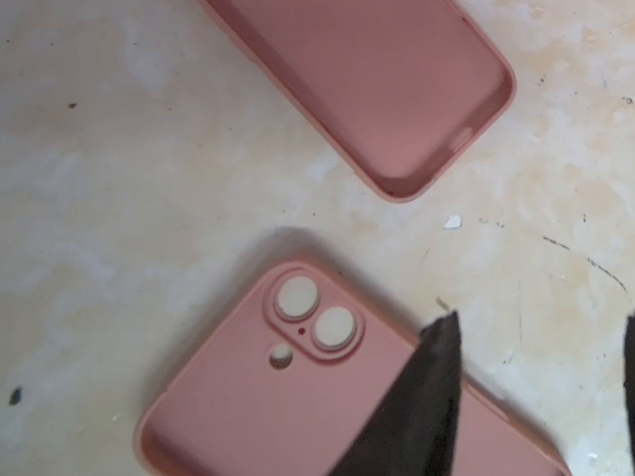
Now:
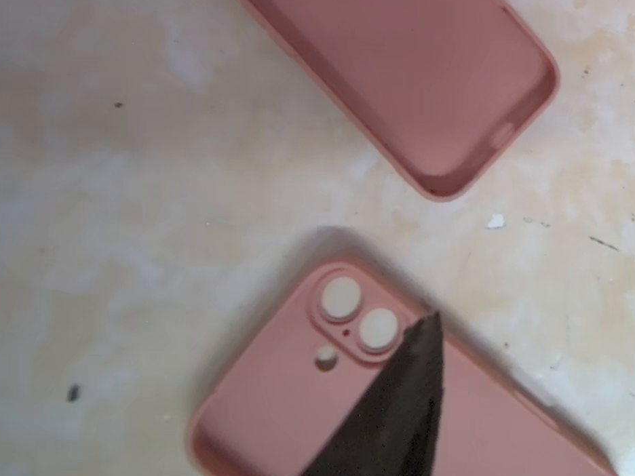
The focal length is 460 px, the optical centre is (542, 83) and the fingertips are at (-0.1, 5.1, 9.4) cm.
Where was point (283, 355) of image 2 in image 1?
[238, 354]
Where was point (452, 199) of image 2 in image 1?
[410, 200]
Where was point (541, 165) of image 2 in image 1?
[497, 167]
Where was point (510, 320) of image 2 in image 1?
[465, 317]
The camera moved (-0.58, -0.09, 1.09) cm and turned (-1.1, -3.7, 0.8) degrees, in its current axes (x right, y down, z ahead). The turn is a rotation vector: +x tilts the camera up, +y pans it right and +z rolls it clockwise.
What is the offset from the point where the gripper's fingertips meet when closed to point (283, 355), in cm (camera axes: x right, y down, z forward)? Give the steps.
In image 1: (238, 354)
Lens distortion: small
Without the rotation = (238, 354) rotated by (1.1, 3.7, -0.8) degrees = (285, 336)
Disparity in y = 336 - 355 = -19 px
Pixels from centre = 336 - 83 = 253 px
Depth = (focal length * move down - pixels from centre * move ahead) / disparity = (460 * (-0.09) - 253 * 1.09) / (-19) = (-41.4 - 275.77) / (-19) = -317.17 / (-19) = 16.7 cm
Right of the camera ~ -9.4 cm
Down from the camera ~ 9.3 cm
Offset = (right, down, depth) - fingertips = (-9.4, 9.3, 16.7) - (-0.1, 5.1, 9.4) = (-9.3, 4.2, 7.3) cm
Between the fingers? no
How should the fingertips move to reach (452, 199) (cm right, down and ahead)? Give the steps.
In image 1: (410, 200)
Lens distortion: small
Without the rotation = (410, 200) rotated by (1.1, 3.7, -0.8) degrees = (444, 190)
Disparity in y = 190 - 199 = -9 px, too small to triangulate
Estimated depth ~ 17.8 cm
Right of the camera ~ -3.5 cm
Down from the camera ~ 4.2 cm
Offset = (right, down, depth) - fingertips = (-3.5, 4.2, 17.8) - (-0.1, 5.1, 9.4) = (-3.4, -0.9, 8.4) cm
Between the fingers? no
